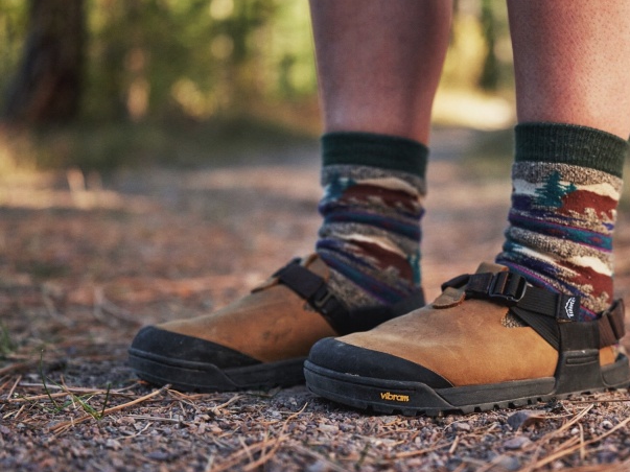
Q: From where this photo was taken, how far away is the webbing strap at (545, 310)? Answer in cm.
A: 98.0
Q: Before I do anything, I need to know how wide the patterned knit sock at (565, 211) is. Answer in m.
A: 0.092
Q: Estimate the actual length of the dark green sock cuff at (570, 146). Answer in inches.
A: 3.8
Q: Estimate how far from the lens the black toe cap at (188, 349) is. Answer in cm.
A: 100.3
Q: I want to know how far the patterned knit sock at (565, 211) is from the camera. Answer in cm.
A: 97.9
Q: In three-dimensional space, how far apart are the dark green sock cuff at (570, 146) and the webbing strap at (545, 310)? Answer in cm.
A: 14.3
